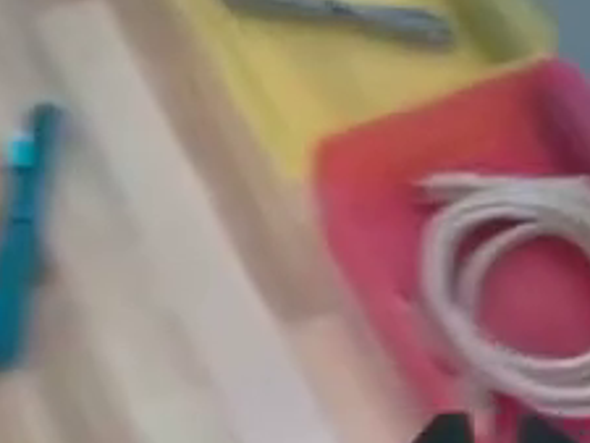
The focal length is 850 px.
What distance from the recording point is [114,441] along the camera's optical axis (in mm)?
451

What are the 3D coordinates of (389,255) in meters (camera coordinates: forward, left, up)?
(0.521, -0.058, -0.021)

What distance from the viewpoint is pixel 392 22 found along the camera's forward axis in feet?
1.996

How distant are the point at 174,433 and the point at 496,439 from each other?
0.171m

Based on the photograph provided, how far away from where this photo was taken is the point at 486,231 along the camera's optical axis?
0.529 meters

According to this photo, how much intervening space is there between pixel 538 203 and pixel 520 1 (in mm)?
139

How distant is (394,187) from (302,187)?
5.7 cm

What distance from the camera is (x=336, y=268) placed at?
514 millimetres

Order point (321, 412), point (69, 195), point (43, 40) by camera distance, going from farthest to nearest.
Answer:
point (43, 40)
point (69, 195)
point (321, 412)

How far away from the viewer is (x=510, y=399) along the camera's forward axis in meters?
0.457

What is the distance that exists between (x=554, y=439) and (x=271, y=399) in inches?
15.19

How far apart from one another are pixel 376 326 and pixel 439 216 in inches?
3.58

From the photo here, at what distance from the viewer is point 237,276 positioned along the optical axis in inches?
19.93

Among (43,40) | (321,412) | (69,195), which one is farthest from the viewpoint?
(43,40)

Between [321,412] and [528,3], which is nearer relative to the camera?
[321,412]

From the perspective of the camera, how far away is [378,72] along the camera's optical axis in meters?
0.596

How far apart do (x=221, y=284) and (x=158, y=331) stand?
4.5 centimetres

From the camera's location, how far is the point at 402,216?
536mm

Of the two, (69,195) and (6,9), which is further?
(6,9)

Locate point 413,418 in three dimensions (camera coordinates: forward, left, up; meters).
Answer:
(0.470, -0.066, -0.110)

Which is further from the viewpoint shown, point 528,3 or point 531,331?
point 528,3

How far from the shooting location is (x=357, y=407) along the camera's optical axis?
470 millimetres

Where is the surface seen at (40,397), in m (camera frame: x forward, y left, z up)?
(0.460, 0.129, -0.092)
